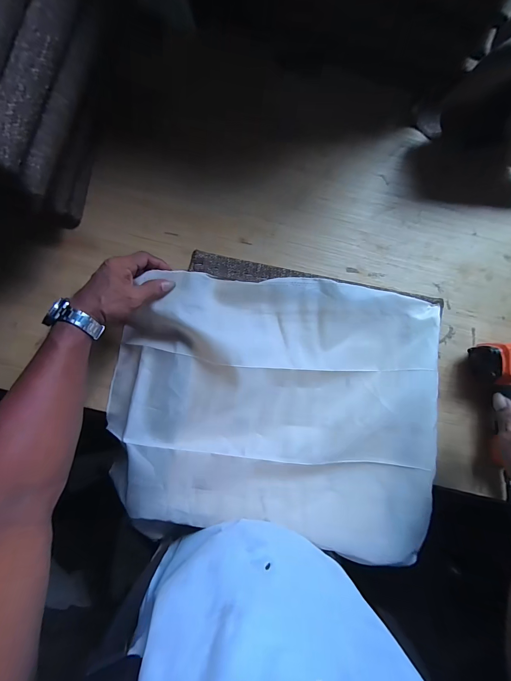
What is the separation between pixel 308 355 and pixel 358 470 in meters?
0.196

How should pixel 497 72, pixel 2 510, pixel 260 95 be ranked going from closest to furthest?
pixel 2 510 → pixel 497 72 → pixel 260 95

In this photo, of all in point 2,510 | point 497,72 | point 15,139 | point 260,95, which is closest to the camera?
point 2,510

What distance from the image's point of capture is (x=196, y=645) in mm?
209

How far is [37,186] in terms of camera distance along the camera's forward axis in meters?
0.358

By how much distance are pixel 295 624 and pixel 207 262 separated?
431mm

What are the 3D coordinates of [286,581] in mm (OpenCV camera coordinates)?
(32, 248, 297)

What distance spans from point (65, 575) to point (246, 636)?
128.4 cm

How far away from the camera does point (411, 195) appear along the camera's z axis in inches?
20.02

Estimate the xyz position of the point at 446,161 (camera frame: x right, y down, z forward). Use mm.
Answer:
(329, -309, 499)

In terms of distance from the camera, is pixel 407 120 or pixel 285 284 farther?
pixel 407 120

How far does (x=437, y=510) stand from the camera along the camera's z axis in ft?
1.910

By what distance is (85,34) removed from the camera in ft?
1.203

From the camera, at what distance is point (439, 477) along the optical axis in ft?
1.710

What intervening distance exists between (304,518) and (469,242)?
21.19 inches

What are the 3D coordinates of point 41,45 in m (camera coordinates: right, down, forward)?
(-0.231, -0.320, 0.313)

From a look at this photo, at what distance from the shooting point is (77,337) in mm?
344

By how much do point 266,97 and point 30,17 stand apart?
326 millimetres

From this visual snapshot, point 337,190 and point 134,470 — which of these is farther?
point 337,190

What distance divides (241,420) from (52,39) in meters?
0.508

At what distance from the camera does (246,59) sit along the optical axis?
465 mm

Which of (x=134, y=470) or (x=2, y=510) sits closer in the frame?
(x=2, y=510)

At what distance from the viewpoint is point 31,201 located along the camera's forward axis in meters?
0.399
